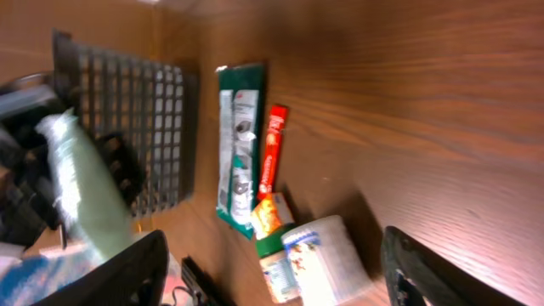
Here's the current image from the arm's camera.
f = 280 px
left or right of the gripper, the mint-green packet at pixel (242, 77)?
Left.
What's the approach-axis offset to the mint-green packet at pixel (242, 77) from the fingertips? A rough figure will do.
16in.
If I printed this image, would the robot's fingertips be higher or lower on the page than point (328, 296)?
Higher.
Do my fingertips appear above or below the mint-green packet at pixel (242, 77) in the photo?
Below.
